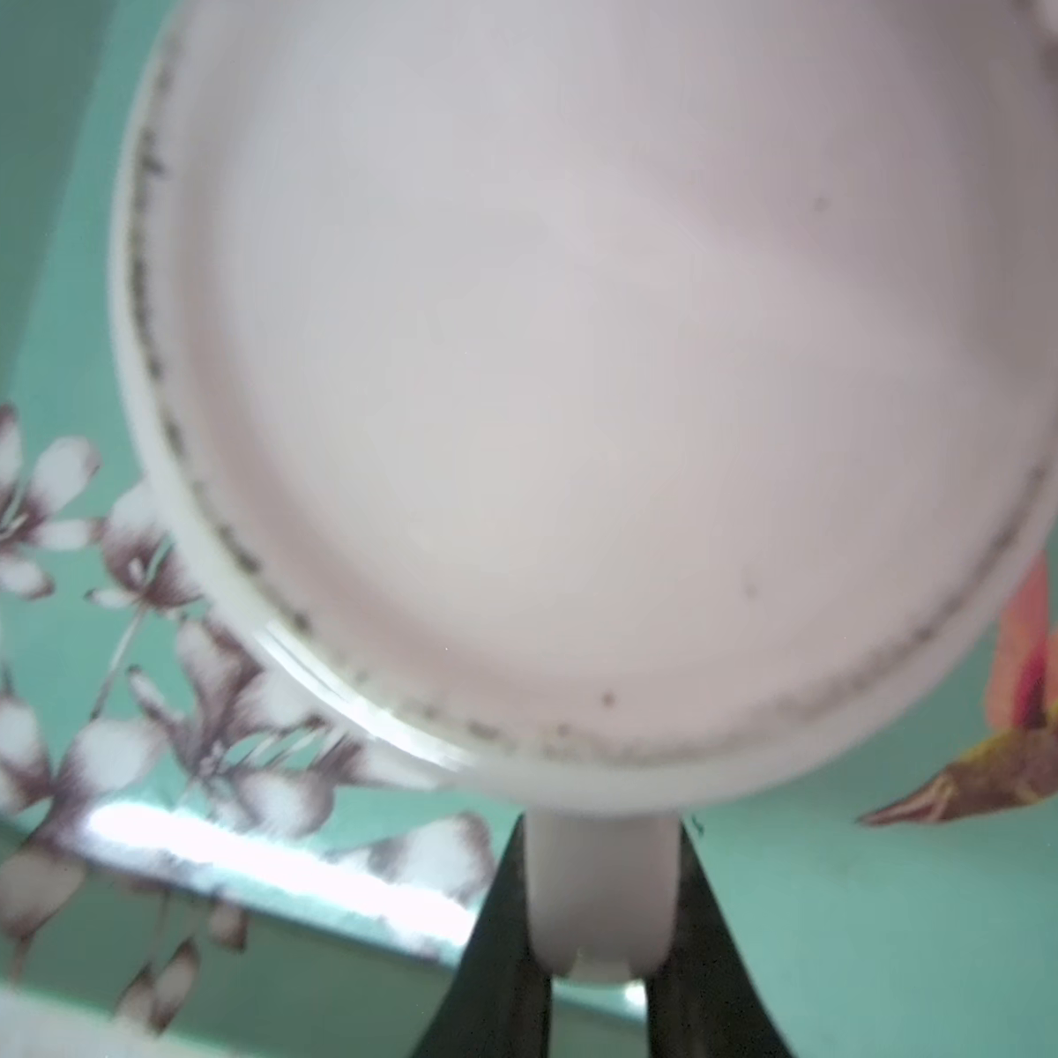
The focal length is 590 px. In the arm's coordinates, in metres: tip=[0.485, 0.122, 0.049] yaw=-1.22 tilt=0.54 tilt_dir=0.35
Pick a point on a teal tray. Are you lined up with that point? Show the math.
Teal tray: pixel (89, 813)
Where the gripper would land: (590, 772)
Error right in the image ≈ -0.105 m
Error up in the image ≈ -0.007 m
Image right, in the arm's axes = (cos(yaw), sin(yaw)) = (cos(-1.22), sin(-1.22)) = (0.344, -0.939)
Image up, in the arm's axes = (-sin(yaw), cos(yaw)) = (0.939, 0.344)
Move = error right × image right + error up × image up = -0.105 × (0.344, -0.939) + (-0.007) × (0.939, 0.344) = (-0.043, 0.096) m
Goal = tip + move = (0.485, 0.122) + (-0.043, 0.096) = (0.442, 0.218) m
Length of the move = √((-0.043)² + 0.096²) = 0.105 m
Lined up (within 0.02 m)? 0.105 ≥ 0.02, so no
